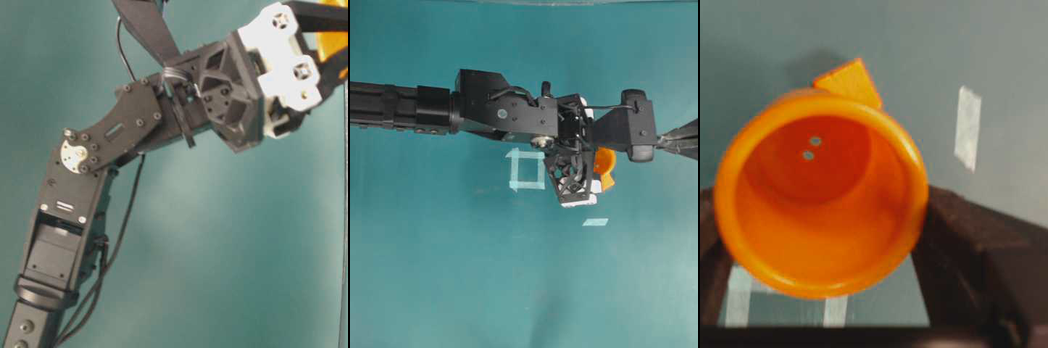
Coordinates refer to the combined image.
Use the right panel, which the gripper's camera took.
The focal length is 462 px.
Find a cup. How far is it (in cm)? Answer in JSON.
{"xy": [820, 199], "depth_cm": 16.9}
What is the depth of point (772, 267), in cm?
12.7
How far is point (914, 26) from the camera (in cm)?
22.3
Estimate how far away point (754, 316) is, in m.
0.254
